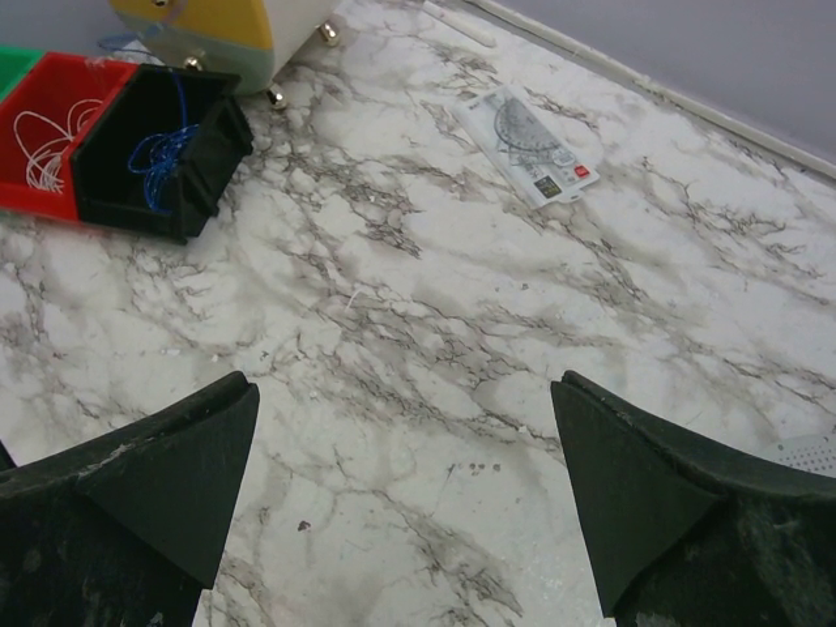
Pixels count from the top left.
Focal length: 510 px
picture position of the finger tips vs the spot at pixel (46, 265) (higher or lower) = lower
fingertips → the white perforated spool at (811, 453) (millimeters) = 395
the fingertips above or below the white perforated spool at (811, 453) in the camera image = above
